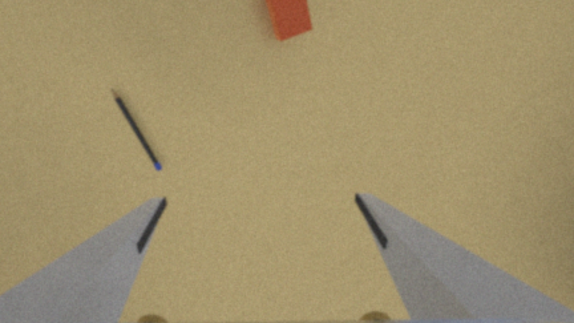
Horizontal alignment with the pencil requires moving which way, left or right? The pencil? left.
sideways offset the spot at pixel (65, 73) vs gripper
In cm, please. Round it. My estimate is 22 centimeters left.
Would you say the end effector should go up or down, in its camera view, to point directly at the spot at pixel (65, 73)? Head up to aim at the spot at pixel (65, 73).
